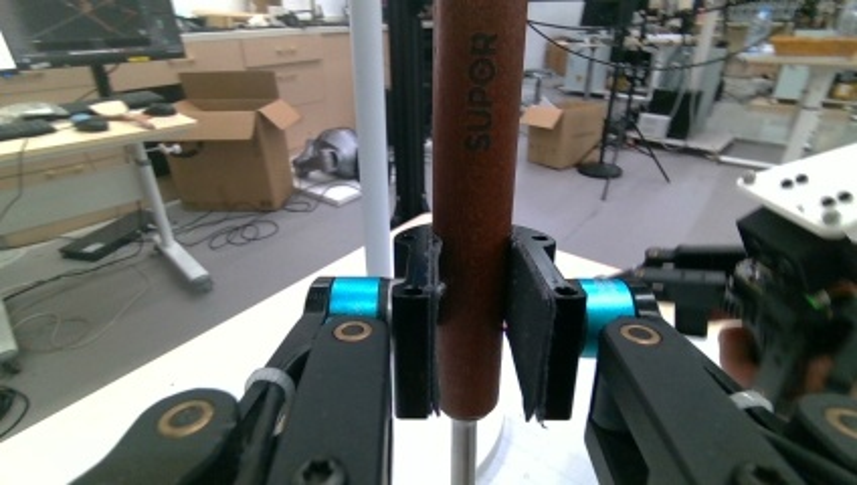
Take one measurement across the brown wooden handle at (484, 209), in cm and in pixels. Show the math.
True span ≈ 1.6 cm
Edge pixels: (436, 208), (511, 210)
Apparent span = √((511 − 436)² + (210 − 208)²) = 75 px
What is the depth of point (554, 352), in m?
0.077
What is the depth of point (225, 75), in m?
2.204
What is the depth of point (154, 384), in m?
0.415
